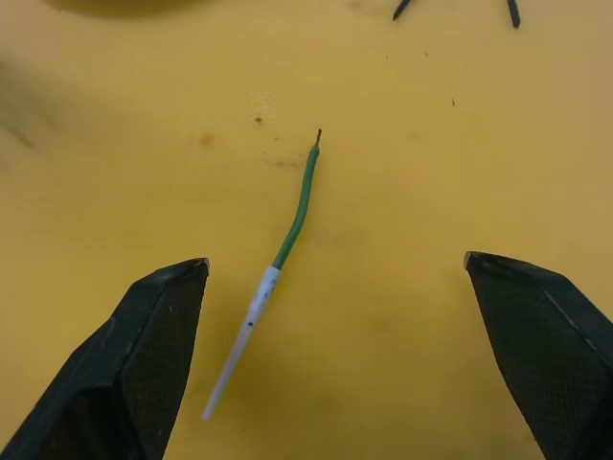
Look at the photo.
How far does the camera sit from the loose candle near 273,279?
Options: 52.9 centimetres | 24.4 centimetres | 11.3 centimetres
11.3 centimetres
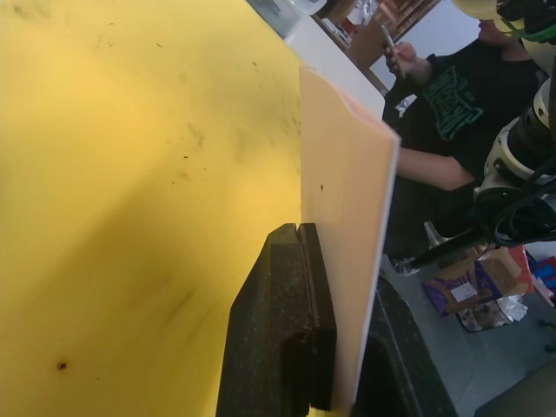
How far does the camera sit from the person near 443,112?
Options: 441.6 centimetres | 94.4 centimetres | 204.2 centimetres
94.4 centimetres
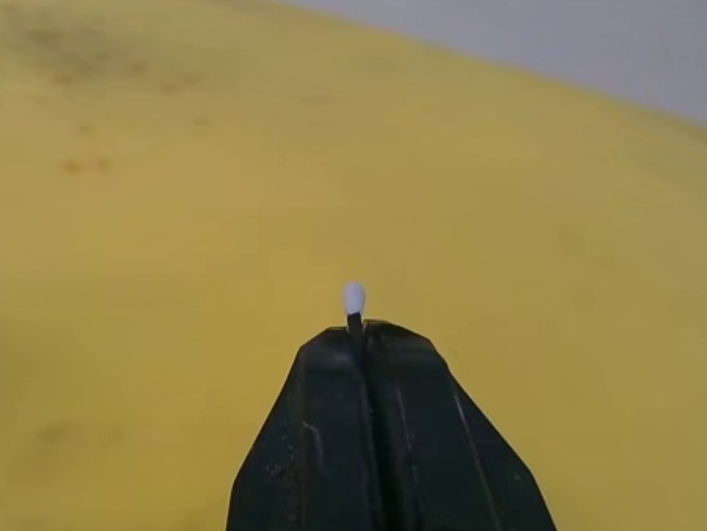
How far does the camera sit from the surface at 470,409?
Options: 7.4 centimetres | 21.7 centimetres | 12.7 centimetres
7.4 centimetres
